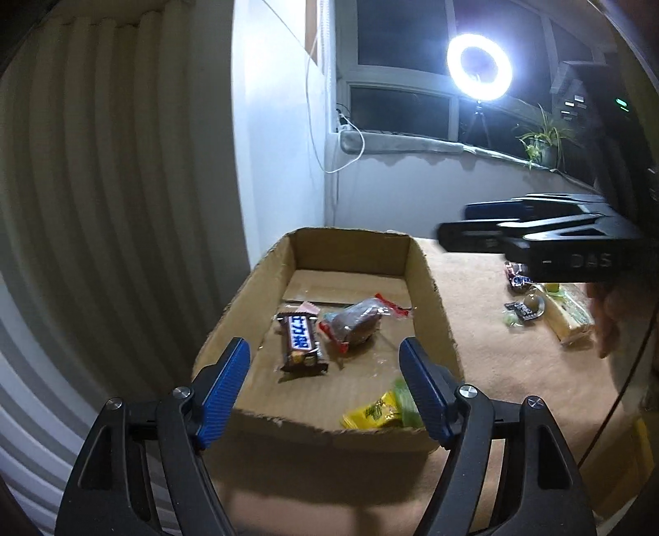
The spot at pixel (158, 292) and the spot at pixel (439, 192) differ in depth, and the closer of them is the spot at pixel (158, 292).
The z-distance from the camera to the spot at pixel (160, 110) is 164 mm.
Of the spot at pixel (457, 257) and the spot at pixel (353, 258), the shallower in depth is the spot at pixel (353, 258).
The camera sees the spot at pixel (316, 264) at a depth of 351 mm.
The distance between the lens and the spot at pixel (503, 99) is 1030 mm.
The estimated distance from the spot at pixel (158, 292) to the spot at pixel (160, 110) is 208 mm.
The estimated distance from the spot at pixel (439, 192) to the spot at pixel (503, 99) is 1173 mm.
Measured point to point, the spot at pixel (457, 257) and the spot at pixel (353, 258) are 198 mm apart.
